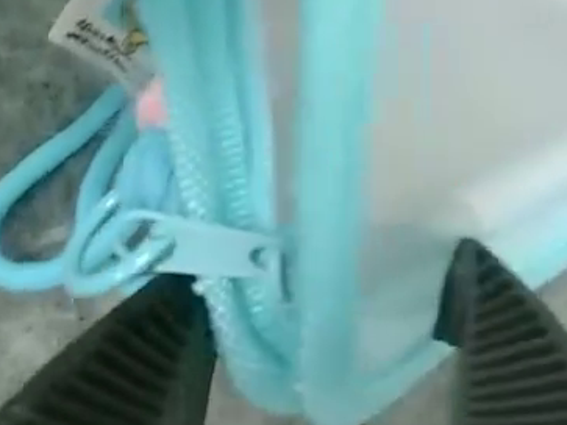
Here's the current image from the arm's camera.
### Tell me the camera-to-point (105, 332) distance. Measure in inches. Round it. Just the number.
4

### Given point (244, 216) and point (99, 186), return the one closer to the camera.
point (244, 216)

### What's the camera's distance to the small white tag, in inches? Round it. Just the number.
6

